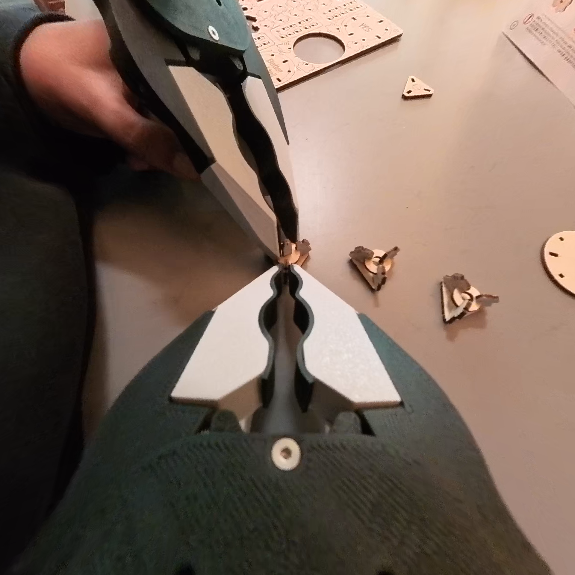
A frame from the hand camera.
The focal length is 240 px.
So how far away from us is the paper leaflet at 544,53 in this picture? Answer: 9.3 in
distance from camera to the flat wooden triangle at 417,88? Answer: 8.9 in
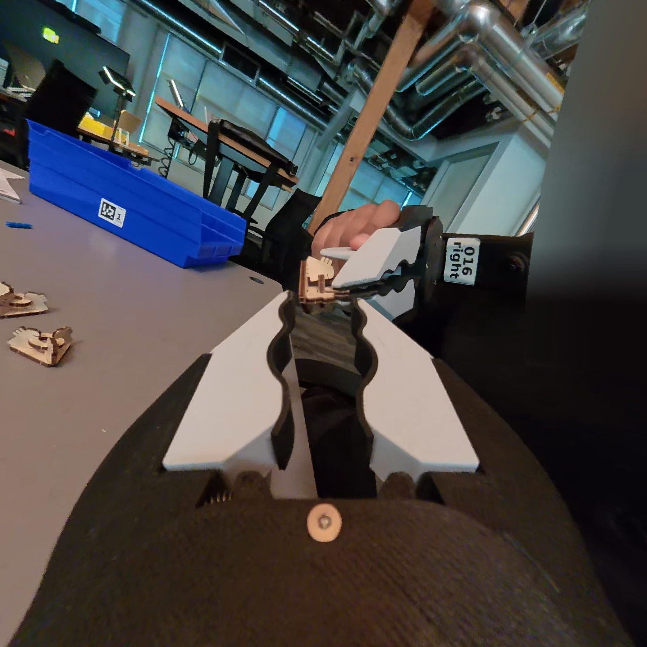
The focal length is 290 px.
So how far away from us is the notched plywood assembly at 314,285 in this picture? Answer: 5.8 in
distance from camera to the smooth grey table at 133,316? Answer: 11.5 in
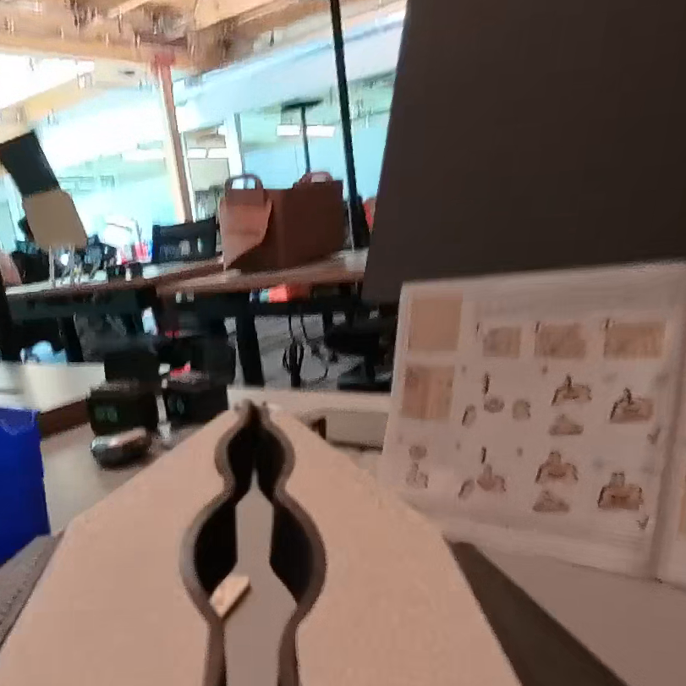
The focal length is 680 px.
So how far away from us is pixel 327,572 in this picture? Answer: 3.4 in
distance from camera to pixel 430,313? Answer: 19.1 in
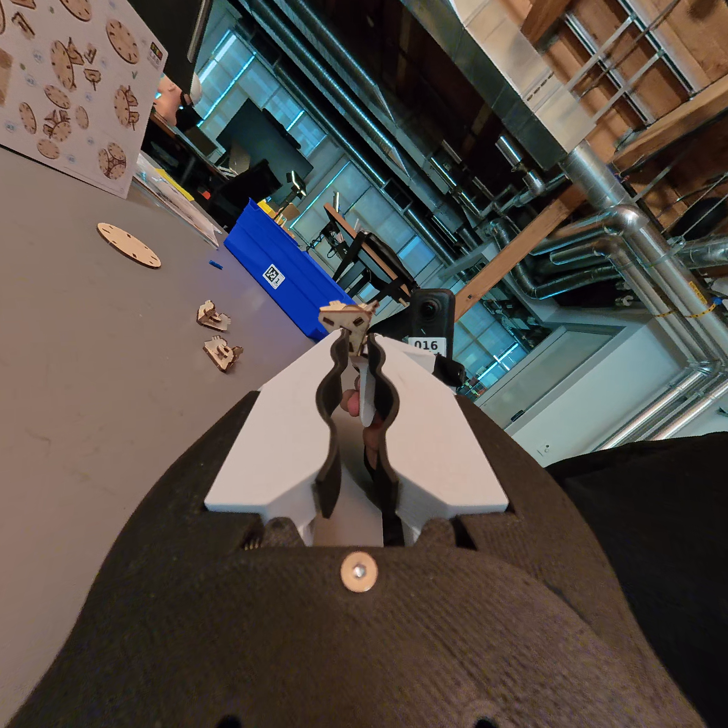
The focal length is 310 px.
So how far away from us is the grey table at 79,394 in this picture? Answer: 5.5 in
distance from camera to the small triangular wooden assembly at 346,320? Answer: 5.9 in
